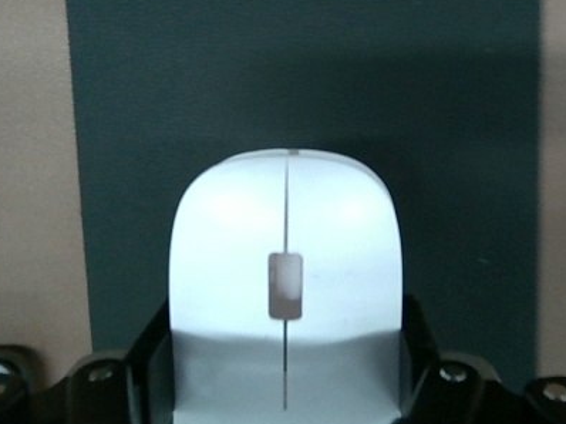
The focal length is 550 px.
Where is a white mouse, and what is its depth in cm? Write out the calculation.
Position in the image: (287, 283)
Endpoints: (169, 308), (400, 308)
Size in pixels = 400 − 169 = 231 px
Real size ≈ 5.5 cm
Depth = focal length × real size / size in pixels = 550 × 5.5 / 231 = 13.1 cm
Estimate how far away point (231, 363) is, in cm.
13.1
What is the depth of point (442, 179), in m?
0.20
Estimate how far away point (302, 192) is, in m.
0.13
